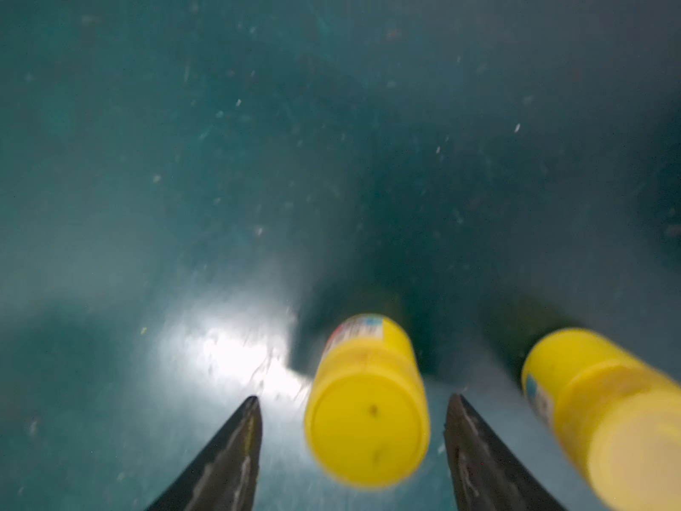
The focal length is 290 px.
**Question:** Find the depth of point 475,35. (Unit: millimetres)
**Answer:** Close to 92 mm.

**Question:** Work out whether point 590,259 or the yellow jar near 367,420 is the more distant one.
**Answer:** Looks like point 590,259.

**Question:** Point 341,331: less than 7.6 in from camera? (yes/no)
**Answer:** yes

